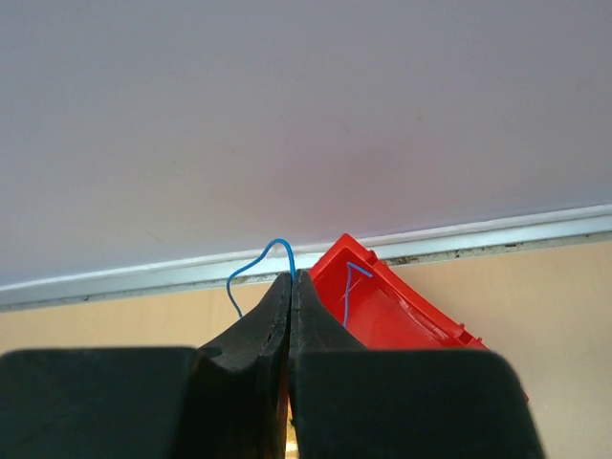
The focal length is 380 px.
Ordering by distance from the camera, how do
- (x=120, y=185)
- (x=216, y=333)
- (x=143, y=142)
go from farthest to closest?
(x=216, y=333)
(x=120, y=185)
(x=143, y=142)

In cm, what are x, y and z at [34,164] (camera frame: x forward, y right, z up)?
(26.5, -19.4, 4.8)

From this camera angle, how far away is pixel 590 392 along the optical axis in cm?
28.3

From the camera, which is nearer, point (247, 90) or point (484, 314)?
point (247, 90)

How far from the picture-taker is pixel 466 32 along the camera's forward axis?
178mm

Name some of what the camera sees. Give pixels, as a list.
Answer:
- thin blue wire (258, 259)
- red bin (411, 310)

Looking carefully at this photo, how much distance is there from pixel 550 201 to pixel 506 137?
123mm

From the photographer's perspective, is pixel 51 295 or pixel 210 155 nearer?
pixel 210 155

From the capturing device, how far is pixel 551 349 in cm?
30.2

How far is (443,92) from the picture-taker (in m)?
0.213

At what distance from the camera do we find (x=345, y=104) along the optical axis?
0.725ft

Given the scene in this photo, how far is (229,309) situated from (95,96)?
26.6 cm

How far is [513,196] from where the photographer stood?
12.87 inches

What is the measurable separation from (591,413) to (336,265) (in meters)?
0.219

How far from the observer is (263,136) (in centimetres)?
24.5

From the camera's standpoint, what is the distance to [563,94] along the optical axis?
0.710ft

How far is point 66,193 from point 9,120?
0.089 m

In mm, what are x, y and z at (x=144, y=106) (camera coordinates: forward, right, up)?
(217, -94, 73)
